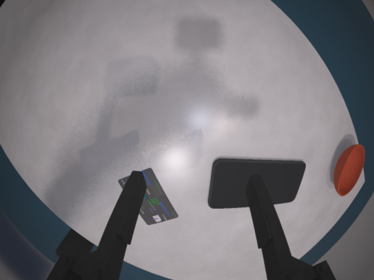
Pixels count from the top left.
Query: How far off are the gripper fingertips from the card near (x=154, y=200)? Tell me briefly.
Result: The distance from the fingertips to the card near (x=154, y=200) is 13.0 cm.
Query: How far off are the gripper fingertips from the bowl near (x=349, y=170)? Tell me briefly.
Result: The distance from the fingertips to the bowl near (x=349, y=170) is 35.9 cm.
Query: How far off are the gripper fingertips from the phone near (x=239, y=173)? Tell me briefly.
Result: The distance from the fingertips to the phone near (x=239, y=173) is 10.9 cm.
